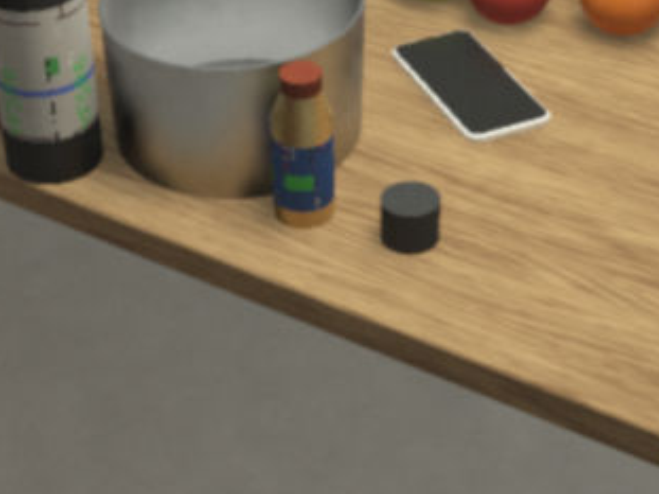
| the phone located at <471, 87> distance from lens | 1.48 meters |
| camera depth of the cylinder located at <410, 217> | 1.31 meters |
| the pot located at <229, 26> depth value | 1.51 meters |
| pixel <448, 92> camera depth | 1.48 meters |
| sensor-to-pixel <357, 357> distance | 2.48 meters |
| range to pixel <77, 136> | 1.39 meters |
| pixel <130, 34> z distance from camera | 1.46 meters |
